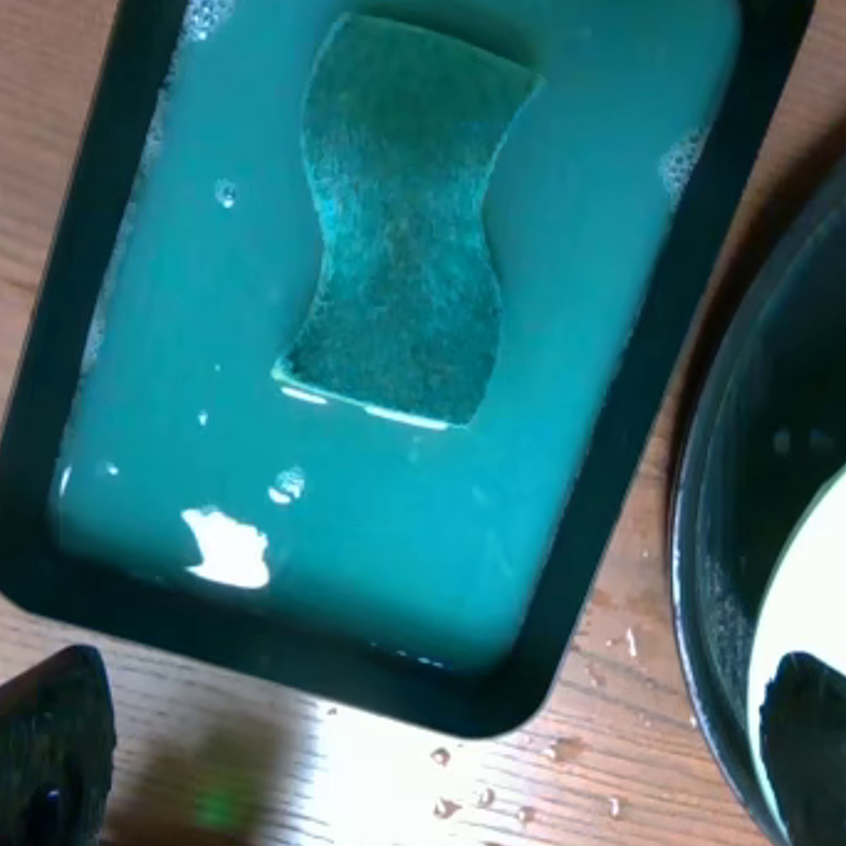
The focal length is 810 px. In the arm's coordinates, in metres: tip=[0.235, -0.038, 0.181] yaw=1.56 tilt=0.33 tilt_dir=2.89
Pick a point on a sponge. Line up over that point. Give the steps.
Sponge: at (401, 223)
Spot straight below the gripper: (392, 430)
Gap right in the picture ≈ 0.002 m
Gap up in the picture ≈ 0.069 m
Picture right, in the arm's axes = (cos(yaw), sin(yaw)) = (cos(1.56), sin(1.56)) = (0.011, 1.000)
Picture up, in the arm's axes = (-sin(yaw), cos(yaw)) = (-1.000, 0.011)
Move = gap right * picture right + gap up * picture up = 0.002 * (0.011, 1.000) + 0.069 * (-1.000, 0.011) = (-0.069, 0.003) m
Target = tip + move = (0.235, -0.038) + (-0.069, 0.003) = (0.166, -0.035) m
Length of the move = sqrt((-0.069)^2 + 0.003^2) = 0.069 m
Lined up already (within 0.02 m)? 0.069 >= 0.02, so no
